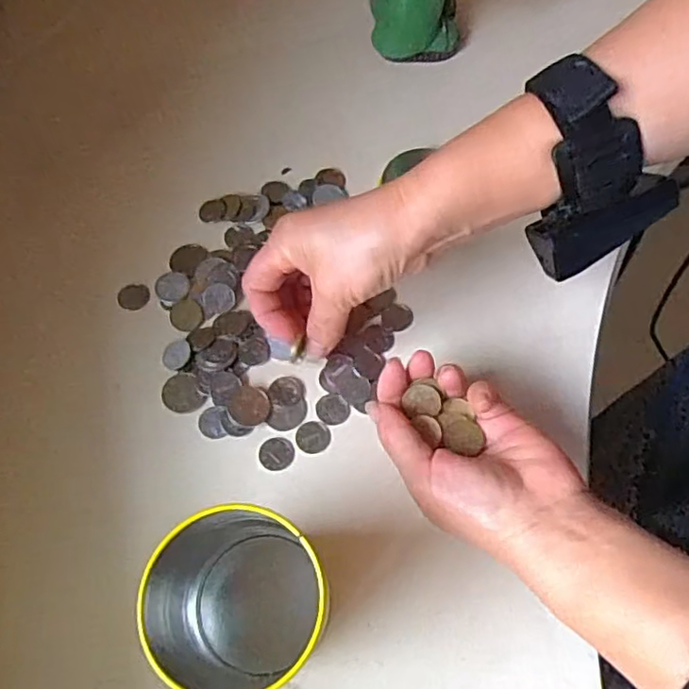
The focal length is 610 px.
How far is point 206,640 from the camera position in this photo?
0.975 ft

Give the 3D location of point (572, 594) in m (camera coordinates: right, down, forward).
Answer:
(0.092, 0.101, 0.247)

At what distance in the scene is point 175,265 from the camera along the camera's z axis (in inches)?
15.40

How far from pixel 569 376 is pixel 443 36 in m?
0.27

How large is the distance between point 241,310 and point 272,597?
0.17 meters

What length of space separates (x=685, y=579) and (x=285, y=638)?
0.596 feet

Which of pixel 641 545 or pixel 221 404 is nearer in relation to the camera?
pixel 641 545

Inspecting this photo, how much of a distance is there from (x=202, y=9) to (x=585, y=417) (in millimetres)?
413

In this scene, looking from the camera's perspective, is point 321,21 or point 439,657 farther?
point 321,21

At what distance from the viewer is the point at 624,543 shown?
0.25 metres

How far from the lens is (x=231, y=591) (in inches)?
12.29

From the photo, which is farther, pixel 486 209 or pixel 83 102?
pixel 83 102

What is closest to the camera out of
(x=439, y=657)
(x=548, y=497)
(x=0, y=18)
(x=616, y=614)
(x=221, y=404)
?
(x=616, y=614)

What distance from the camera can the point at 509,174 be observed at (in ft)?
0.90

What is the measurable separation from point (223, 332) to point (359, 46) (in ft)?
0.86

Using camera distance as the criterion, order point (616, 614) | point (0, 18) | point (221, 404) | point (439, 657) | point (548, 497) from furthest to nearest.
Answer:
point (0, 18)
point (221, 404)
point (439, 657)
point (548, 497)
point (616, 614)

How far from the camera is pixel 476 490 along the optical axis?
27.3 cm

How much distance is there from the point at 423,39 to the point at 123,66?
0.23m

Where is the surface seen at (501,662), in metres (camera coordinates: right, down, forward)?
(0.079, 0.160, 0.309)

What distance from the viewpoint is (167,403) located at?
14.04 inches

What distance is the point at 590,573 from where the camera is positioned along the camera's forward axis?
0.806 ft

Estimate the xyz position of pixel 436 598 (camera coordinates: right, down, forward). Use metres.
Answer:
(0.047, 0.131, 0.317)

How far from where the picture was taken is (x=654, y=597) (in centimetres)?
23.2
